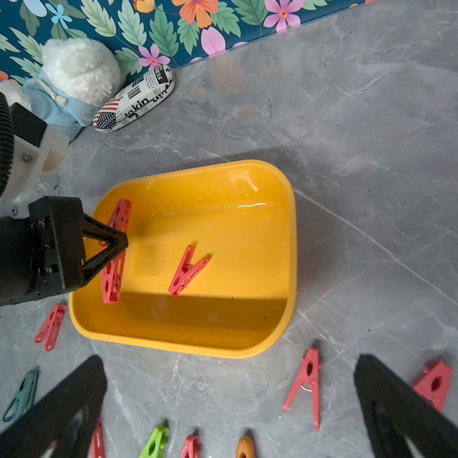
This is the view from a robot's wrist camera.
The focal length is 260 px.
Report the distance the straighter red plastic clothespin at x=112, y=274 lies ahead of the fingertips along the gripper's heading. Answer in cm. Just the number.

14.7

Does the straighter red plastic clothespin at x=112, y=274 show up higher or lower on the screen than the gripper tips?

higher

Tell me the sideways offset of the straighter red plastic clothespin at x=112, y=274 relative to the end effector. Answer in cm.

11.3 to the left

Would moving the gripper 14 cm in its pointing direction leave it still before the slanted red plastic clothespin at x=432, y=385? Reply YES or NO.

NO

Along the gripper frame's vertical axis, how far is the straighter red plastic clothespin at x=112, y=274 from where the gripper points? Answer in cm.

7.1 down

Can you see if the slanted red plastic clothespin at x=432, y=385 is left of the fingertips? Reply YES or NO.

NO

